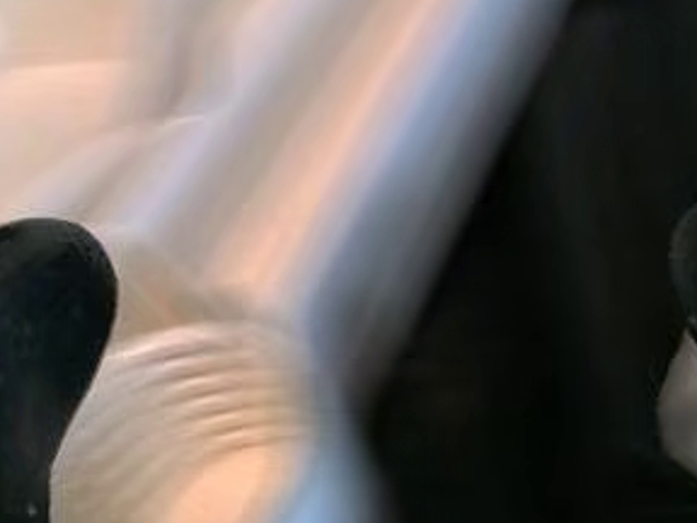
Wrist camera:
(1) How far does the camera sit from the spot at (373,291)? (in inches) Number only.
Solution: 6.0
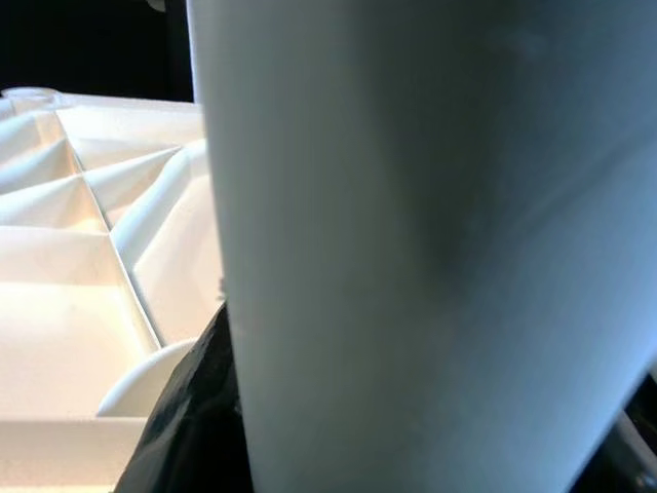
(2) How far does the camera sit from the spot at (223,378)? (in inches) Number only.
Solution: 2.5
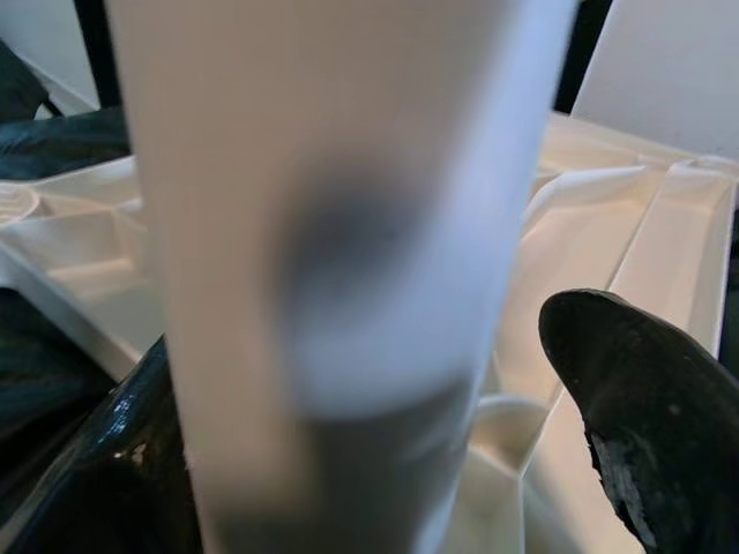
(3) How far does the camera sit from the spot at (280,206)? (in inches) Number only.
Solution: 1.8
